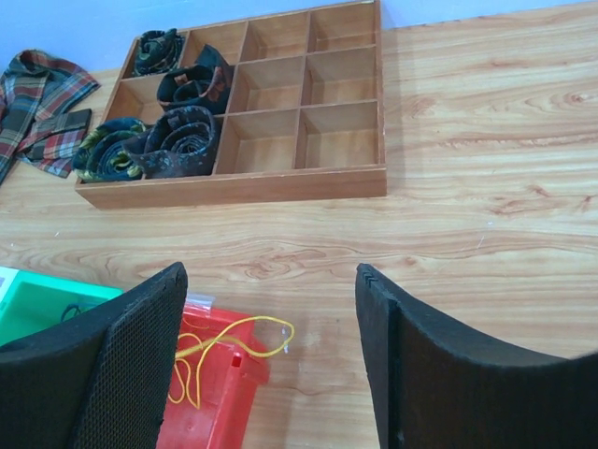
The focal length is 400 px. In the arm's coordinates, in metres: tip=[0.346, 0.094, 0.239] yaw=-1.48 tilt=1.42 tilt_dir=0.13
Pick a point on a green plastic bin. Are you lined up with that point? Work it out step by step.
Green plastic bin: pixel (39, 296)
Where the gripper would land, going straight down: (341, 382)
Error right in the image ≈ -0.275 m
Error up in the image ≈ 0.074 m
Image right, in the arm's axes = (cos(yaw), sin(yaw)) = (cos(-1.48), sin(-1.48)) = (0.091, -0.996)
Image up, in the arm's axes = (-sin(yaw), cos(yaw)) = (0.996, 0.091)
Move = error right × image right + error up × image up = -0.275 × (0.091, -0.996) + 0.074 × (0.996, 0.091) = (0.049, 0.281) m
Target = tip + move = (0.346, 0.094) + (0.049, 0.281) = (0.395, 0.375) m
Distance to move = √(0.049² + 0.281²) = 0.285 m
Lined up (within 0.02 m)? 0.285 ≥ 0.02, so no
